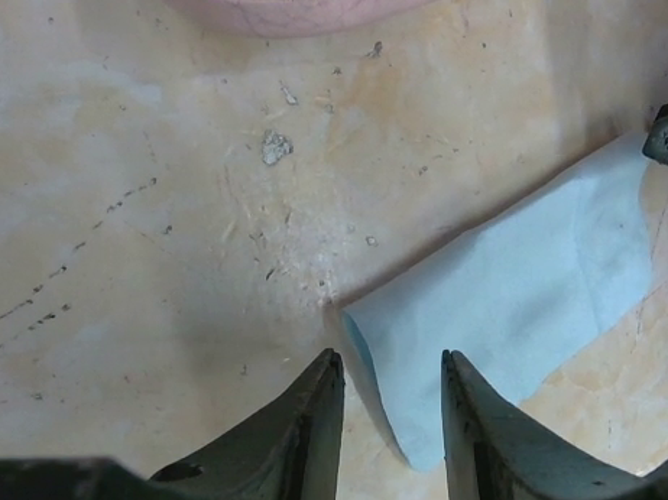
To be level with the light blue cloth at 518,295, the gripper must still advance 4.8 cm.
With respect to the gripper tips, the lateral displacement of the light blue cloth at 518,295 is 4.5 cm to the right.
